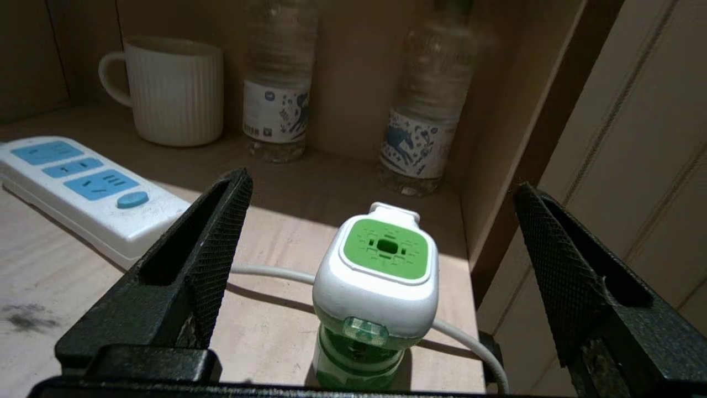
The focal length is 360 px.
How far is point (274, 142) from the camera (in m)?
0.370
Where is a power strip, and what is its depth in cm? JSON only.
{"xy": [104, 202], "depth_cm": 22.8}
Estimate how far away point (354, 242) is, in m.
0.138
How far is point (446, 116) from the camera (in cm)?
32.5
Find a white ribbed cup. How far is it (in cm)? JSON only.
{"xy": [175, 67], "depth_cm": 33.4}
